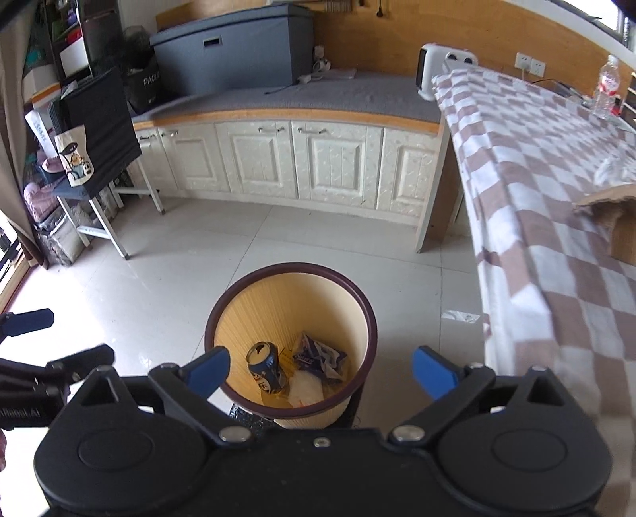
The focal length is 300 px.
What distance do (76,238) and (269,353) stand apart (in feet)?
4.842

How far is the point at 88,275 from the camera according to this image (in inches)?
45.47

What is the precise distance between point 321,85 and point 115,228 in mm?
1323

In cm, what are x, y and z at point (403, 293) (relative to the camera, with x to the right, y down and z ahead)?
(28.3, 6.0, 104.0)

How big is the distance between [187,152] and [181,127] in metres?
0.140

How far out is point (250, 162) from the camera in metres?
1.194

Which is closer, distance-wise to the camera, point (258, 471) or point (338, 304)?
point (258, 471)

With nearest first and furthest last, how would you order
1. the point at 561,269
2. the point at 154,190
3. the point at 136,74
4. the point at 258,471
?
the point at 258,471, the point at 561,269, the point at 136,74, the point at 154,190

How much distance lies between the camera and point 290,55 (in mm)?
945

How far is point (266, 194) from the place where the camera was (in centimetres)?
132.2

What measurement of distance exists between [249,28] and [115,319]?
1318mm

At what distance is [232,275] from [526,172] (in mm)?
1051

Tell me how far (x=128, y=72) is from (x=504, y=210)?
1559 mm

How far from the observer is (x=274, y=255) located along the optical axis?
1.172m

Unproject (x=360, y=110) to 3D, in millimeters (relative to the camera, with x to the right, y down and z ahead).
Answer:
(121, -558, 880)

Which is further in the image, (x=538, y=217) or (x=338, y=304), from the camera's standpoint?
(x=338, y=304)

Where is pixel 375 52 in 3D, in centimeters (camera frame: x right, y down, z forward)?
(24.7, -109.7, 113.3)

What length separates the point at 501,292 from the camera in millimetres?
174

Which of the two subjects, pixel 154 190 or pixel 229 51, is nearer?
pixel 229 51

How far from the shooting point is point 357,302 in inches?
17.12

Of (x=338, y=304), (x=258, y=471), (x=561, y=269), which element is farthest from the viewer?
(x=338, y=304)

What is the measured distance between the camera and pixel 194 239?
125.6 cm

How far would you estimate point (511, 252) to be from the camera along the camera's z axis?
0.176 metres
